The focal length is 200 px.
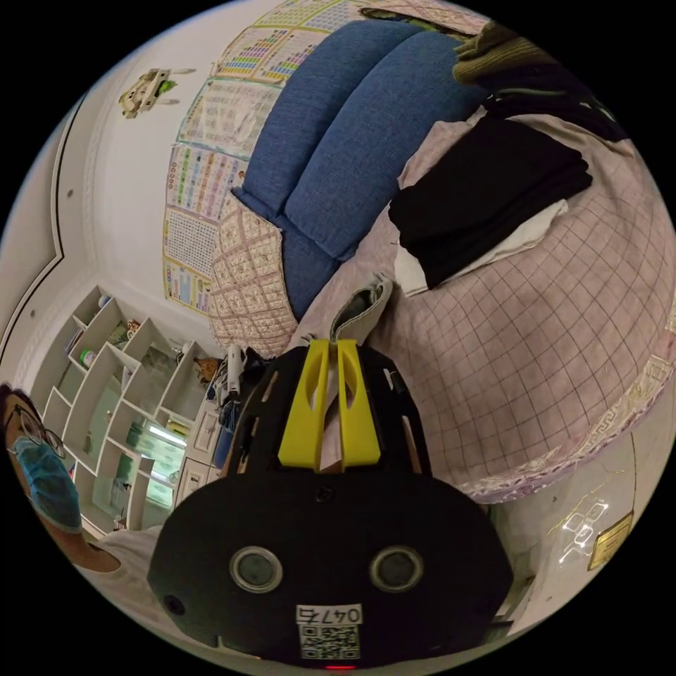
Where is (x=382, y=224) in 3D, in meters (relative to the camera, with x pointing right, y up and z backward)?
(0.147, 0.416, -0.614)

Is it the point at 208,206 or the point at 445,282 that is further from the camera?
the point at 208,206

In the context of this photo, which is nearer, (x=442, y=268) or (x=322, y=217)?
(x=442, y=268)

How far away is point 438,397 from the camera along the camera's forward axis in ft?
0.731

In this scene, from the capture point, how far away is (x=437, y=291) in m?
0.288

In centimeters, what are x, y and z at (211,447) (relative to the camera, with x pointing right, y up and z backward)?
(-122.1, -98.0, -150.3)

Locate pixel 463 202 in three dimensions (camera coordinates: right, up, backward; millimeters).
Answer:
(190, 217, -225)

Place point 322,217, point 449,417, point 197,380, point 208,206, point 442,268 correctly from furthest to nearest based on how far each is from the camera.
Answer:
1. point 197,380
2. point 208,206
3. point 322,217
4. point 442,268
5. point 449,417

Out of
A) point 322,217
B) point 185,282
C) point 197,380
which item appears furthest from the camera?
point 197,380

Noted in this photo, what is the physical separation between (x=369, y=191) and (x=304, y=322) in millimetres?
676

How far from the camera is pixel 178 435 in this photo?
5.326 feet

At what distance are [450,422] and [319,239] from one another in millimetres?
823

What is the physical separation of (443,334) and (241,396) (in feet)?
3.992

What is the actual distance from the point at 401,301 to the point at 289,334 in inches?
36.52

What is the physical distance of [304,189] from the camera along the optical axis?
64.9 cm

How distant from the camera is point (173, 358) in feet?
6.889

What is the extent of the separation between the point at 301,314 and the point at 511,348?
1013mm

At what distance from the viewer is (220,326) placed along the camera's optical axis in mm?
1385

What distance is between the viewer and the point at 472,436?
0.537ft

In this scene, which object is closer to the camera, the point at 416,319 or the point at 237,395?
the point at 416,319

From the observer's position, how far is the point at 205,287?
1.643m

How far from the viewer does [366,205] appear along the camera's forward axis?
0.618 metres

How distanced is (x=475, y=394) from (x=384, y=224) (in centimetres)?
62.7
